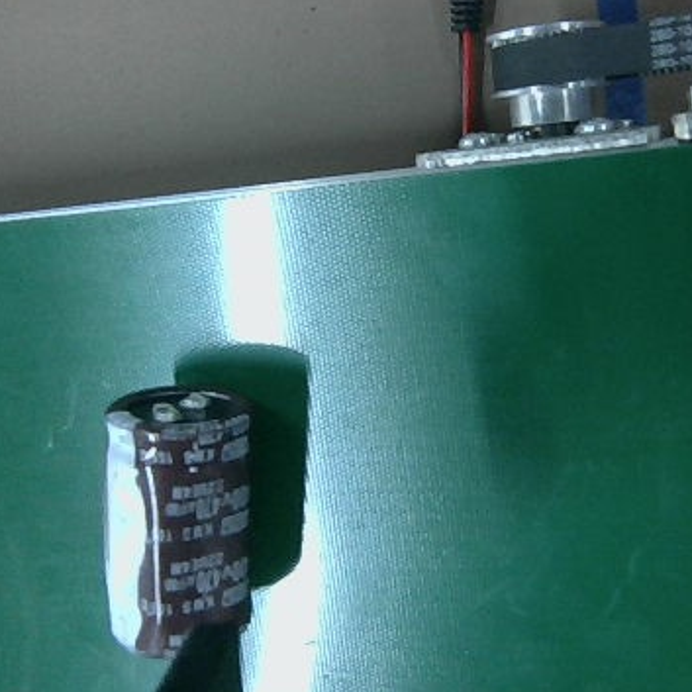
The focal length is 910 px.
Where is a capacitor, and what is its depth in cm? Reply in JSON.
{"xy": [177, 463], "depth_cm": 19.0}
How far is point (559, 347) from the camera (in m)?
0.187
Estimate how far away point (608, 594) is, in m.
0.194
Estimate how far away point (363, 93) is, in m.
0.254
